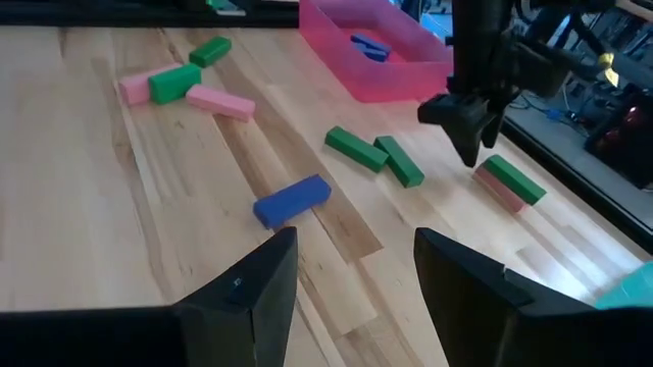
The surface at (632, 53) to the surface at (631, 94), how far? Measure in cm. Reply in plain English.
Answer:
The real-world distance between the surface at (632, 53) and the surface at (631, 94) is approximately 38.9 cm.
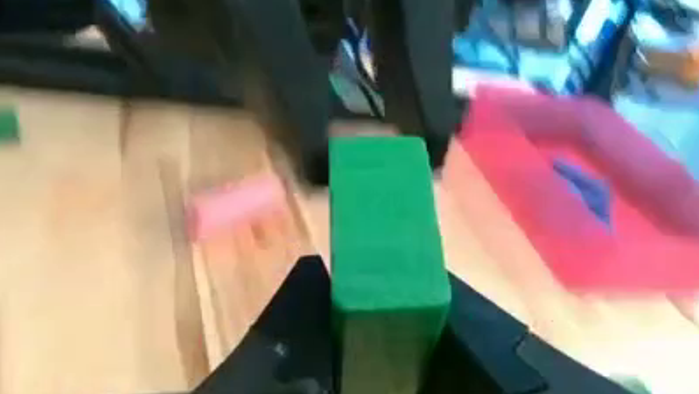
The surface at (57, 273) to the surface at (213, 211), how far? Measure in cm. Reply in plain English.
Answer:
The real-world distance between the surface at (57, 273) and the surface at (213, 211) is approximately 11.6 cm.
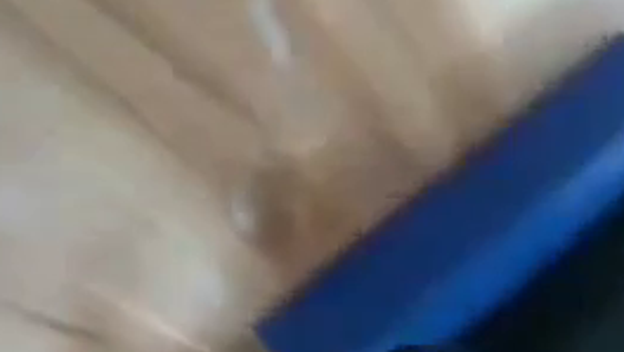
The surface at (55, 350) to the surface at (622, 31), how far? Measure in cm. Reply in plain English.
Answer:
The real-world distance between the surface at (55, 350) and the surface at (622, 31) is approximately 9.8 cm.
